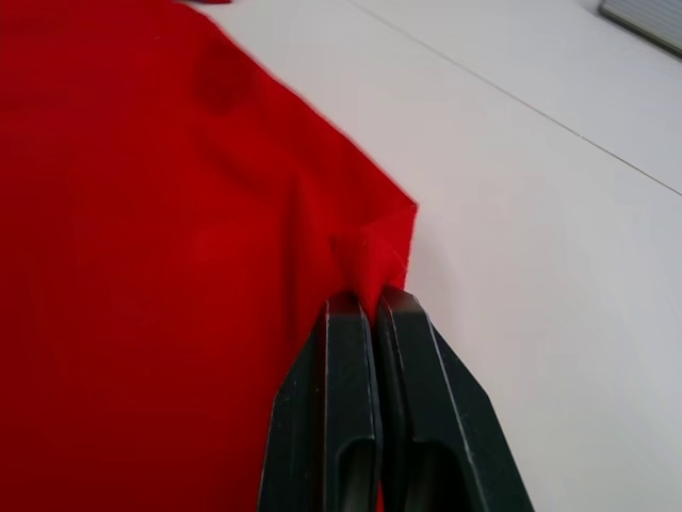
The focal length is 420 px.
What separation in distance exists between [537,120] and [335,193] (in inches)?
6.46

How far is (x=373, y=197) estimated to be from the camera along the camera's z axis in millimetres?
147

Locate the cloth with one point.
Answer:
(161, 213)

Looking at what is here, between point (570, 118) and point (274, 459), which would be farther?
point (570, 118)

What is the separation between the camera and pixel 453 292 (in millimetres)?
147

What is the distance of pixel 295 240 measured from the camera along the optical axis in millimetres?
128

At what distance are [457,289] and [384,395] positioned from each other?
0.303 feet

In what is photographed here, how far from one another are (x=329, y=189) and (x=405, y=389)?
10.0 centimetres

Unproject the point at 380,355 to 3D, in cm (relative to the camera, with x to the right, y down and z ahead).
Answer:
(0.6, 1.7, 6.8)

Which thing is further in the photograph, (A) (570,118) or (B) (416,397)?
(A) (570,118)

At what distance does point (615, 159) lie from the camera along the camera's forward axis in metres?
0.234

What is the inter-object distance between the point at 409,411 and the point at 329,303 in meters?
0.026

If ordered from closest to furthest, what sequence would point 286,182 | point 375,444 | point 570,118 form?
point 375,444
point 286,182
point 570,118

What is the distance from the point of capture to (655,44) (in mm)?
368

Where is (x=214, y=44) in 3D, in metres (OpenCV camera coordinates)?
(-0.064, -0.104, 0.207)

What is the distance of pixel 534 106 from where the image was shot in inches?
10.08

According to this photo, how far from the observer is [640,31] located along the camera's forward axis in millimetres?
376

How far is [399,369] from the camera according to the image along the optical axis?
6.4 cm
